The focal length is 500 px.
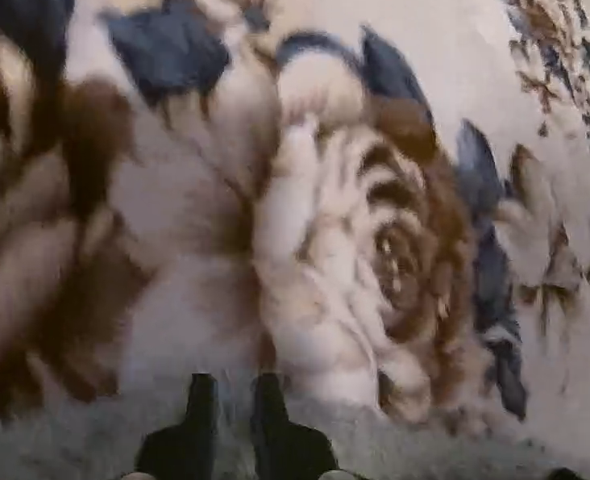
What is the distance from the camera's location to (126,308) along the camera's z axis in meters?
0.138

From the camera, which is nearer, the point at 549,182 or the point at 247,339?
the point at 247,339

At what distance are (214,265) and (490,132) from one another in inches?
6.58

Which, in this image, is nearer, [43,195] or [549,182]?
[43,195]

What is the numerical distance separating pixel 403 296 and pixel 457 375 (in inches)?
1.95

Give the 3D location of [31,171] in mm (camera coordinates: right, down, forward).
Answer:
(-75, -20, 126)

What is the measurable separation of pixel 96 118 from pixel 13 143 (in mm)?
27

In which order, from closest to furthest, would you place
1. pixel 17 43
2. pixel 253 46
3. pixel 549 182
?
pixel 17 43
pixel 253 46
pixel 549 182

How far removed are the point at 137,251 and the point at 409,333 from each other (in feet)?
0.376

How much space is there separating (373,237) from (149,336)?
0.094 m

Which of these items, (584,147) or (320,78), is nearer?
(320,78)

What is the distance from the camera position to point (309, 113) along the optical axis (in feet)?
0.594

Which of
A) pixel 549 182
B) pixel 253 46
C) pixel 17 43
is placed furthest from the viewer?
pixel 549 182

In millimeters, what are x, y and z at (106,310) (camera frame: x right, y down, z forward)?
(-54, 21, 135)

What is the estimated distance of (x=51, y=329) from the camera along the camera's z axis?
126mm

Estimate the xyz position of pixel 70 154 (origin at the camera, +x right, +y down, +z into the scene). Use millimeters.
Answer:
(-65, -26, 133)

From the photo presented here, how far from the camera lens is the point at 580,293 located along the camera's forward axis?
0.276 meters

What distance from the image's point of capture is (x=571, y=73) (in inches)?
11.92

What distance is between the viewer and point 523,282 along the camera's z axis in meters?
0.241

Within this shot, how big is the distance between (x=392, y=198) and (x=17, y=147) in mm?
140

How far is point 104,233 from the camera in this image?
137 millimetres

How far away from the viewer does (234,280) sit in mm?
158

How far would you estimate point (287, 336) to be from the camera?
165mm
